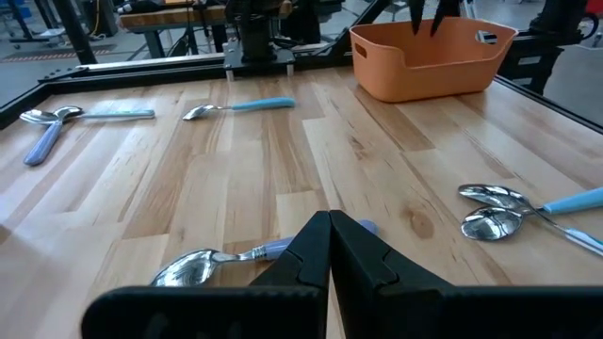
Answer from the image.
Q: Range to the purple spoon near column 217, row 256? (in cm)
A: Approximately 21.1 cm
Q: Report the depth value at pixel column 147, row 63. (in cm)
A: Approximately 60.0 cm
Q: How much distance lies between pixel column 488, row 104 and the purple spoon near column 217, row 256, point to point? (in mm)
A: Approximately 394 mm
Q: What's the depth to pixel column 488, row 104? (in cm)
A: Approximately 40.6 cm
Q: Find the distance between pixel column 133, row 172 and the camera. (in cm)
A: Approximately 31.7 cm
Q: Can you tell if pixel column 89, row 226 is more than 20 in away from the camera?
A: No
